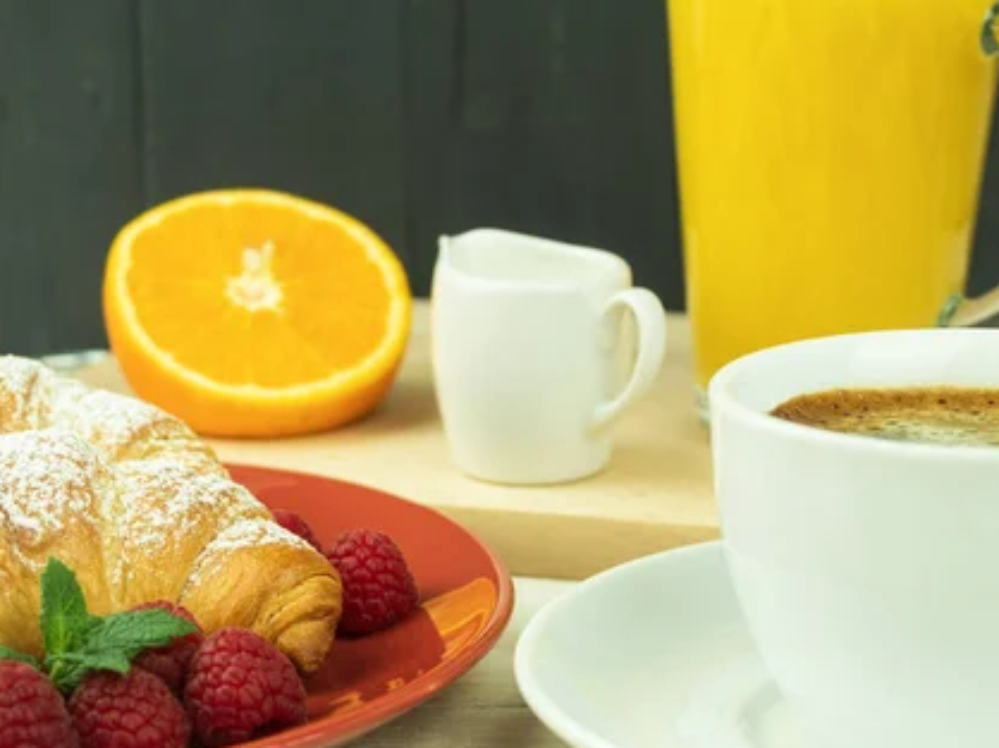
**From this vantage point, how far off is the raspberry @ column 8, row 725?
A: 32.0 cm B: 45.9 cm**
B

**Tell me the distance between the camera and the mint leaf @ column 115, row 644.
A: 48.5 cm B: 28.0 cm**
A

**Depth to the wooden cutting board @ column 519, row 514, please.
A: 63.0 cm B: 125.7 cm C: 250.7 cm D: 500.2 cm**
A

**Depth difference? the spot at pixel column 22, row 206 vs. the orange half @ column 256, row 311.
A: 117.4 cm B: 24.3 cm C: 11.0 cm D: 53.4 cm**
B

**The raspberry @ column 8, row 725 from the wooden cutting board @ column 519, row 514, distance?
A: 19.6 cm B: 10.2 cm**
A

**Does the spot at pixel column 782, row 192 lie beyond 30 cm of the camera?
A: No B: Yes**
B

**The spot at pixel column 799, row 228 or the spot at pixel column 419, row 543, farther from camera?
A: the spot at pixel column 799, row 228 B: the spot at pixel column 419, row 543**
A

